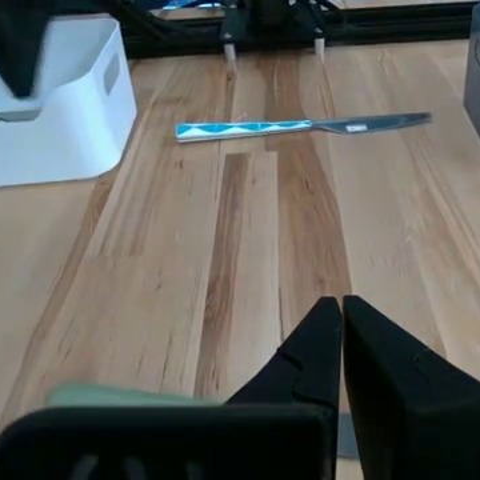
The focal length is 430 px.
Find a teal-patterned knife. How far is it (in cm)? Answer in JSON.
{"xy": [191, 132], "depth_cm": 38.8}
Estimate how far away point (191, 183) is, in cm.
34.4
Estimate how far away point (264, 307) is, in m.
0.26
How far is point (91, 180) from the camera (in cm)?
35.2
